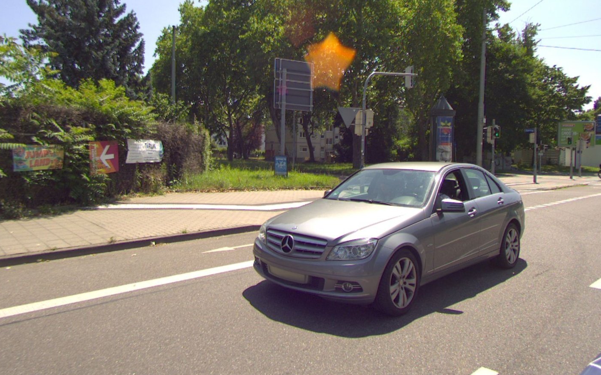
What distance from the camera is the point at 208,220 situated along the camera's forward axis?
910 cm

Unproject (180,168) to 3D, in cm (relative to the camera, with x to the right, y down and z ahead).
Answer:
(-437, -64, 1509)

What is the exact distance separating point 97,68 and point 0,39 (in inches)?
856

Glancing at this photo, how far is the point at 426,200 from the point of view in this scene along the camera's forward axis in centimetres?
498

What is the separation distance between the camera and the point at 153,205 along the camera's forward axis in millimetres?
10950

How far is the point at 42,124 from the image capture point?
362 inches

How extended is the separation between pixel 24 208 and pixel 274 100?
13.1m

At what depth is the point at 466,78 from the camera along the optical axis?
157ft

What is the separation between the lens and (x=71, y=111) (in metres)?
10.0

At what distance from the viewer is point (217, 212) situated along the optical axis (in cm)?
1043

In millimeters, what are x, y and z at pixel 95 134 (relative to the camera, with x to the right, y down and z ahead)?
(-5305, -1297, 10446)

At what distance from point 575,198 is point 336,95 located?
20694 millimetres

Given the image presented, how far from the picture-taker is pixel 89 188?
10.4 metres

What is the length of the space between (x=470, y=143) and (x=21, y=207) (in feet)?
158

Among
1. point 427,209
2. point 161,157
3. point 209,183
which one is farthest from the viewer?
point 209,183

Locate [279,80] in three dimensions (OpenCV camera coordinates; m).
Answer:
(-1.01, -4.99, 20.15)

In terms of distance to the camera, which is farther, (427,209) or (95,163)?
(95,163)

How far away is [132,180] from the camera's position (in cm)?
1235

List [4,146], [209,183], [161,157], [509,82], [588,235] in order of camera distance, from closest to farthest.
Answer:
[4,146] < [588,235] < [161,157] < [209,183] < [509,82]

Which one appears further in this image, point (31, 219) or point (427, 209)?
point (31, 219)

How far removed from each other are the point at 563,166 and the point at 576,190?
3501 cm

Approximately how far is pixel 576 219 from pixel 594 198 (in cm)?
731
